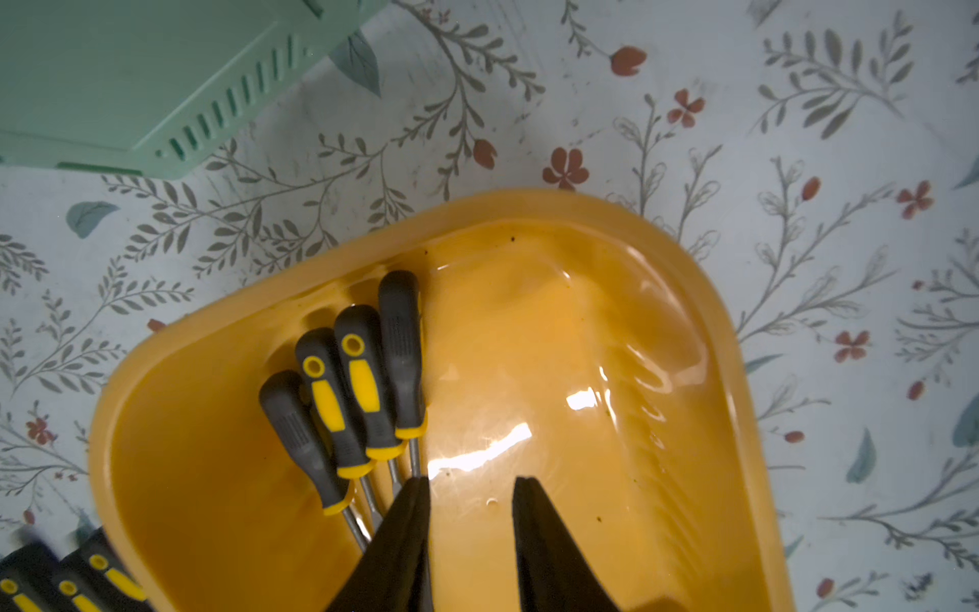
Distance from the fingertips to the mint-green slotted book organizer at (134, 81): 5.4 in.
